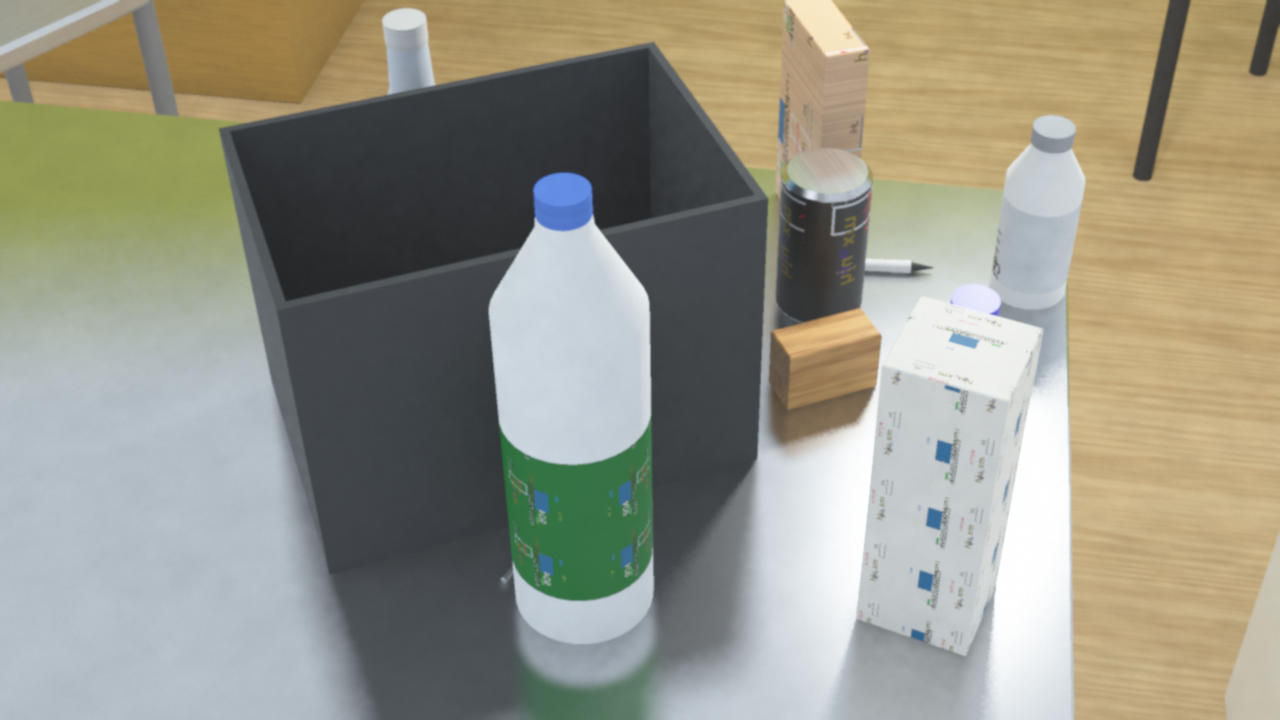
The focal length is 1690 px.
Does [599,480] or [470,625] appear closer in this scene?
[599,480]

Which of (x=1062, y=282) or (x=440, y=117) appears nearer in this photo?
(x=440, y=117)

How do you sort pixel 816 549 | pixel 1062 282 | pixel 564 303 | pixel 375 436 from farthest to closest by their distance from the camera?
1. pixel 1062 282
2. pixel 816 549
3. pixel 375 436
4. pixel 564 303

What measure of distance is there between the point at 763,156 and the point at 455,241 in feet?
4.59

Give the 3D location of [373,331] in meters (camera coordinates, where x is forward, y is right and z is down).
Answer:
(0.984, -0.155, -0.017)

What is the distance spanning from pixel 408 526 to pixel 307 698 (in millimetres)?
131

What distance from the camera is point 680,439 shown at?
1.13 meters

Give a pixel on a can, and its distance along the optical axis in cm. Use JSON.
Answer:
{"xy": [822, 233], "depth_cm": 121.6}

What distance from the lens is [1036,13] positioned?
2.87 m

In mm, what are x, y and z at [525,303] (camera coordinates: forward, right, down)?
(897, -61, -30)

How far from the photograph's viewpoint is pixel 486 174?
3.878ft

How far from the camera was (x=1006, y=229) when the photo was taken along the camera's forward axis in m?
1.26

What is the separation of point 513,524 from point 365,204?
0.28 meters

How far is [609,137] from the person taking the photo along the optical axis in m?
1.20

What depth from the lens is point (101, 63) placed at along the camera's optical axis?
2.70 m

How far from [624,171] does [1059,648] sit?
45.1 centimetres

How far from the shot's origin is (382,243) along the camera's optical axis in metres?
1.19

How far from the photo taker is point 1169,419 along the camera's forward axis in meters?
2.10
